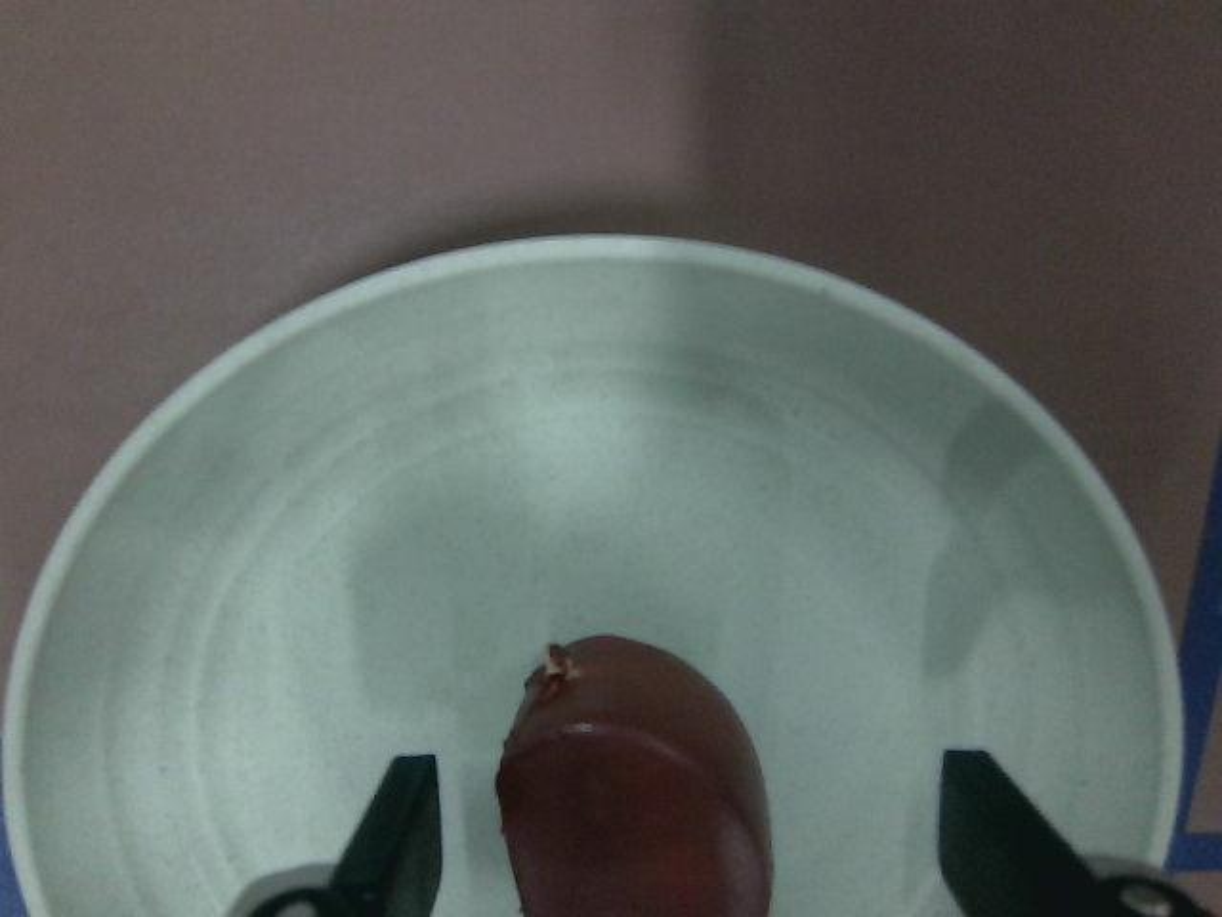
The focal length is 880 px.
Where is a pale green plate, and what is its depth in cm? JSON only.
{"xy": [575, 440], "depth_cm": 15.6}
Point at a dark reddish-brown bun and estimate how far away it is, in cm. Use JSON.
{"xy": [640, 784], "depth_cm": 13.3}
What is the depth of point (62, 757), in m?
0.149
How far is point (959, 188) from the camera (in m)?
0.152
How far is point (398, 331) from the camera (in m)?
0.136
